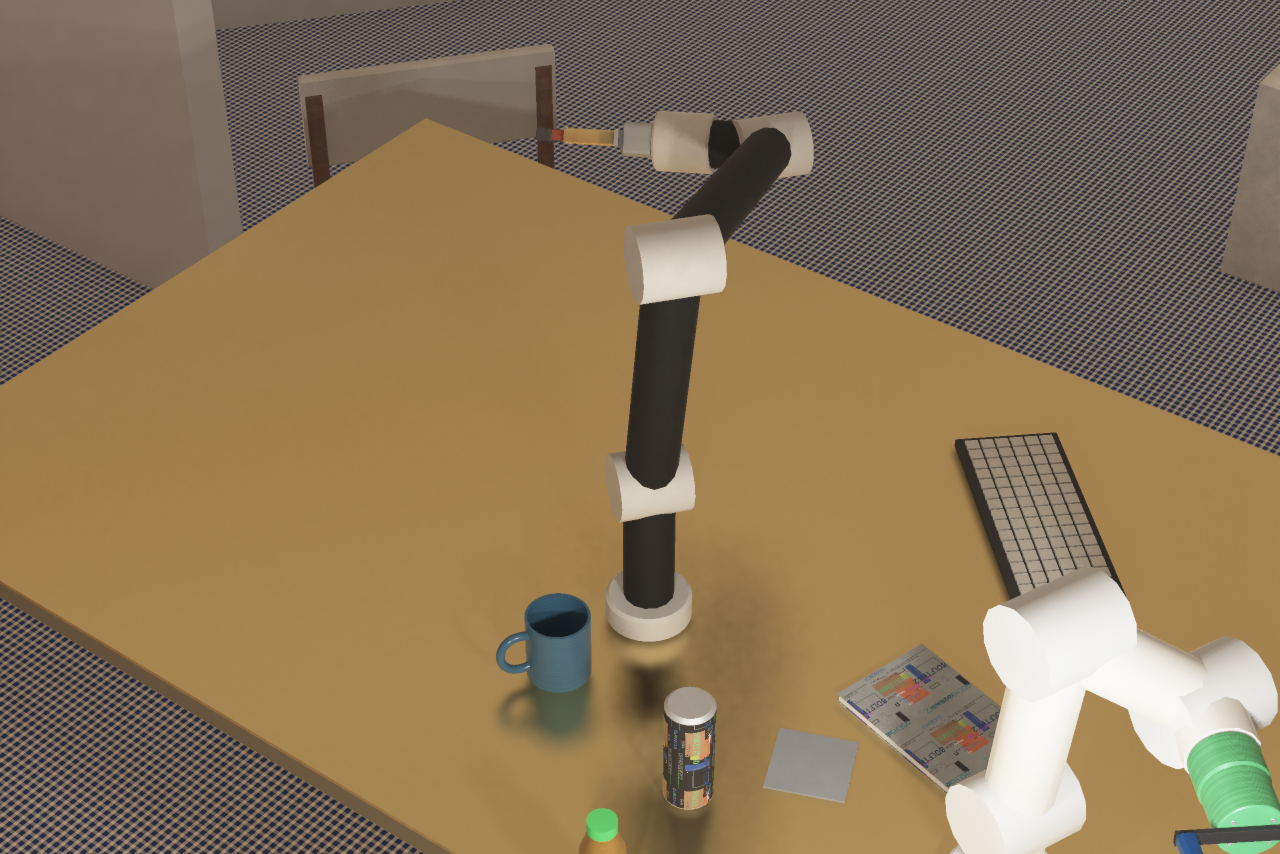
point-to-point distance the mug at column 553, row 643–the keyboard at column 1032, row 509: 0.64m
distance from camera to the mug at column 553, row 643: 2.30m
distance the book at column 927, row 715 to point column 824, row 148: 2.76m
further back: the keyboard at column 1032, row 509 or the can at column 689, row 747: the keyboard
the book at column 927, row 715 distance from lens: 2.30m
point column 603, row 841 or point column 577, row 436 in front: point column 603, row 841
